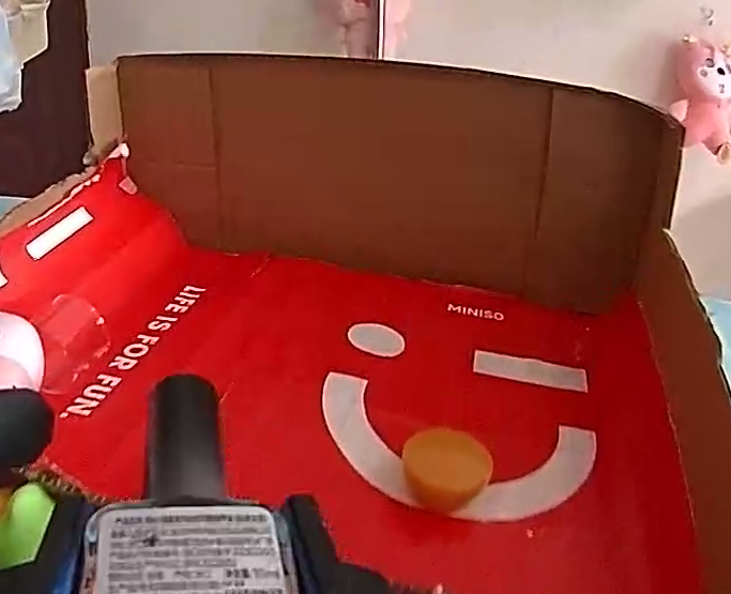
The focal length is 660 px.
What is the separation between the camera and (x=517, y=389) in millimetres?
339

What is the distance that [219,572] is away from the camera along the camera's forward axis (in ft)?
0.301

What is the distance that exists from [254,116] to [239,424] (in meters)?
0.208

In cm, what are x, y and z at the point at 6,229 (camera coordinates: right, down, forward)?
(-19.4, -4.0, 32.0)

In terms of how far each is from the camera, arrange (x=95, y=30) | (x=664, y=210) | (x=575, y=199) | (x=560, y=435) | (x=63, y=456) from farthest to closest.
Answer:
(x=95, y=30) → (x=575, y=199) → (x=664, y=210) → (x=560, y=435) → (x=63, y=456)

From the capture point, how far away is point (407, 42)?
1341 millimetres

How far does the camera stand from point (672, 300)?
310 mm

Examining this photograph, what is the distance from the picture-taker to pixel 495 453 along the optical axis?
0.954ft

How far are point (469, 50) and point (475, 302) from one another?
3.529 ft

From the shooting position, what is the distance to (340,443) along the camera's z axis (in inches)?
11.10

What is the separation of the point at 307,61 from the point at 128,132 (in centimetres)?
13.9

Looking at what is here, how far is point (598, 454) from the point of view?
0.970 ft

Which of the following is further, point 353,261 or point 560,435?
point 353,261

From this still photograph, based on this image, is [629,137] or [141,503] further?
[629,137]

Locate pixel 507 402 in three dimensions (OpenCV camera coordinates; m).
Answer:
(0.074, 0.052, 0.328)

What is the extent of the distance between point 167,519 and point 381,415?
208 mm

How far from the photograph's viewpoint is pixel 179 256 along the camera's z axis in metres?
0.435
